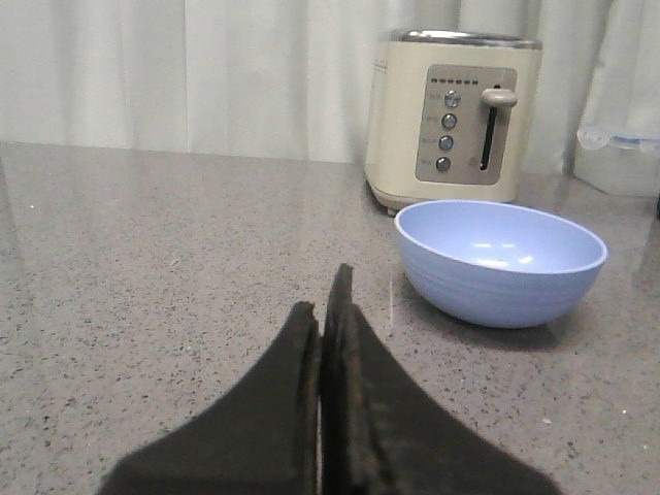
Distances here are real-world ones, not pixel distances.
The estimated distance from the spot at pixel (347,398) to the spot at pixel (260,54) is 69.6 cm.
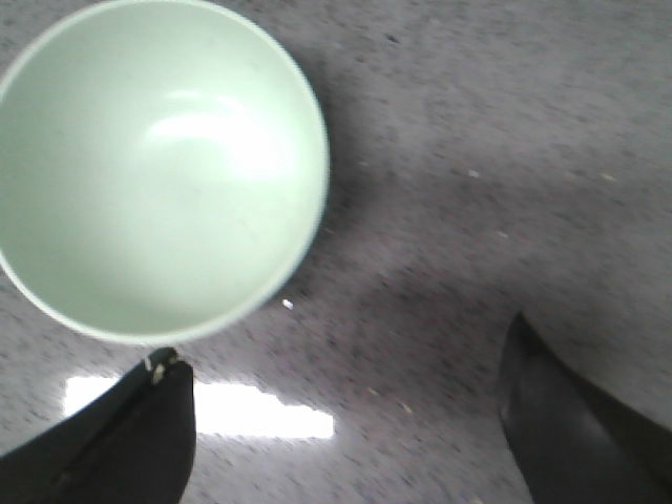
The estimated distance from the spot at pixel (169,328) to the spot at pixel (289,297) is 6.5 cm.
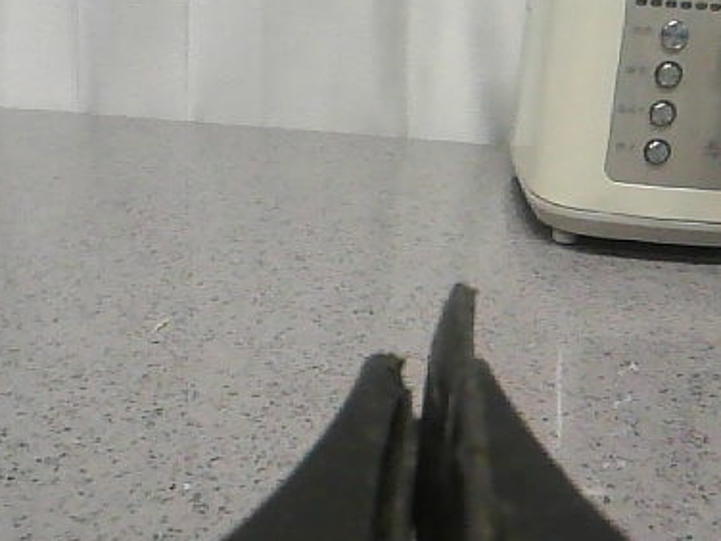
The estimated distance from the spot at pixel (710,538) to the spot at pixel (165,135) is 56.0 cm.
